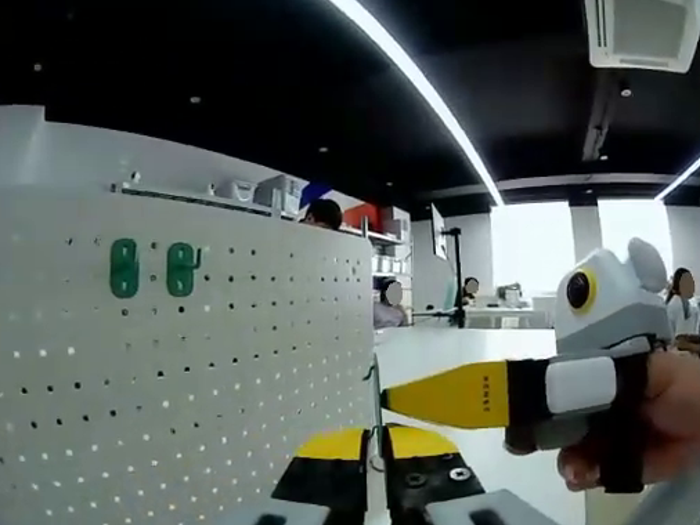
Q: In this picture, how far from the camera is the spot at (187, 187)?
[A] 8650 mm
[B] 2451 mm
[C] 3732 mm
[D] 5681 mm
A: B
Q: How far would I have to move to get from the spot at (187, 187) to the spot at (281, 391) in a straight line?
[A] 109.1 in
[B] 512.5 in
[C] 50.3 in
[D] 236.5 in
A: A
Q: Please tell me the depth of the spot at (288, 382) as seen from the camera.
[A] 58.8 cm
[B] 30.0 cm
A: B
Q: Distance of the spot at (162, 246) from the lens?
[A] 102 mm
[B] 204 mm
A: B
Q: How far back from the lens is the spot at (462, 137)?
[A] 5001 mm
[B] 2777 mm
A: B
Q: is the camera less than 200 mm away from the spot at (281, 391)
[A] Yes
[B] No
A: B
